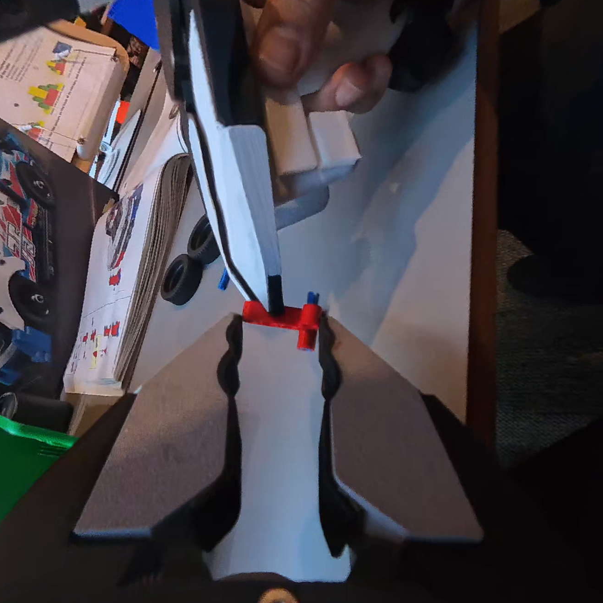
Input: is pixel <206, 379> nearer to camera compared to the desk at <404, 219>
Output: Yep
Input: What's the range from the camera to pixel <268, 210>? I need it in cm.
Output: Its depth is about 13.8 cm.
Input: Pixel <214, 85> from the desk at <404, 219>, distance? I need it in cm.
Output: I get 10.2 cm.
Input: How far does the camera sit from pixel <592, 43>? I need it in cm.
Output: The camera is 25.8 cm from pixel <592, 43>.
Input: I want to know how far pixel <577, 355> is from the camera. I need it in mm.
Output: Close to 699 mm.
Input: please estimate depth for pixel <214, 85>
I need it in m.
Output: About 0.126 m.
